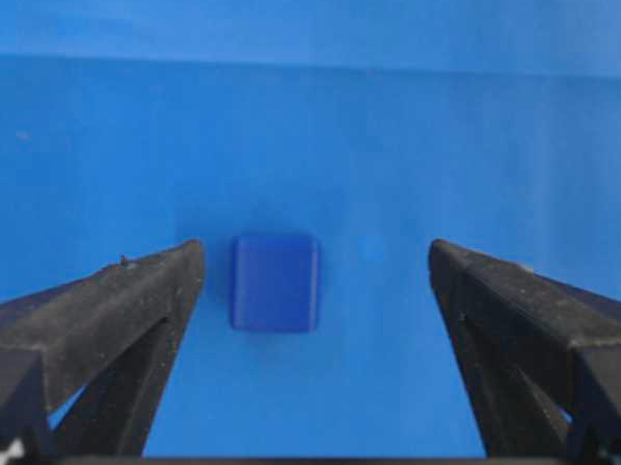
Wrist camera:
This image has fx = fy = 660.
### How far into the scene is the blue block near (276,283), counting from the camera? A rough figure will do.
0.29 m

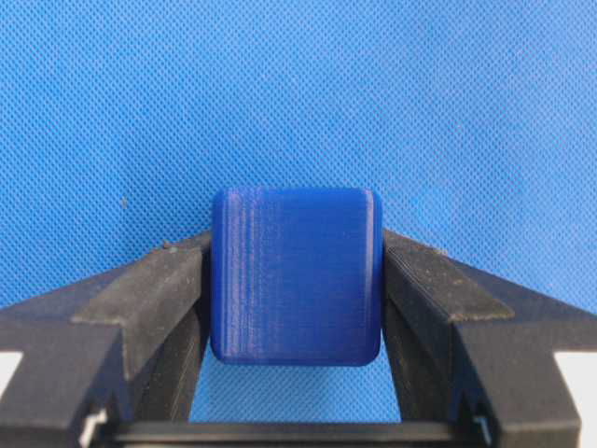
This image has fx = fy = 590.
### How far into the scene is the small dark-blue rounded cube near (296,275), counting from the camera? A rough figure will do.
0.13 m

